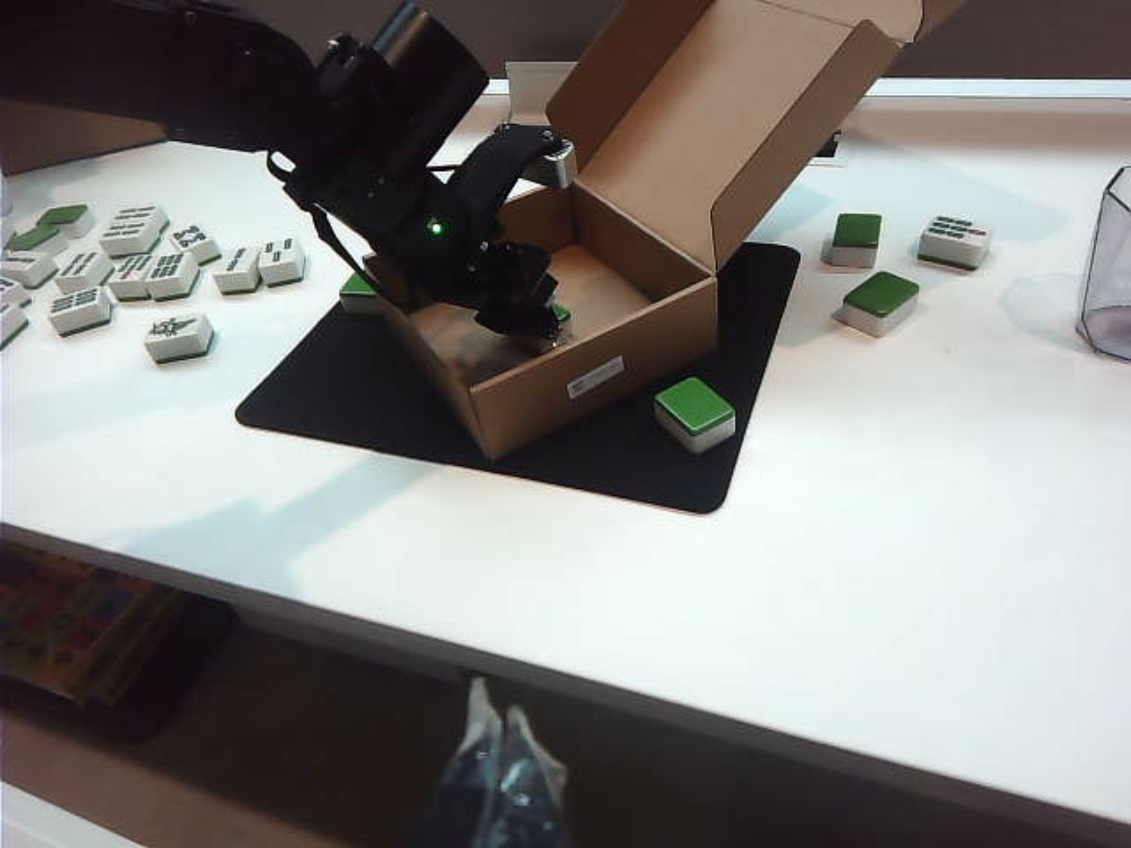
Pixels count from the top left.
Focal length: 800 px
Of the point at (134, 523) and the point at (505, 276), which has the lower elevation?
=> point at (134, 523)
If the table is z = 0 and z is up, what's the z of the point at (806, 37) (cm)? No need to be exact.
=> 16
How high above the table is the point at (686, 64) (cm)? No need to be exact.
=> 13
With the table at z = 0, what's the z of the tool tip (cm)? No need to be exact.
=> 28
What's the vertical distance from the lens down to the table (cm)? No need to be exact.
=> 37
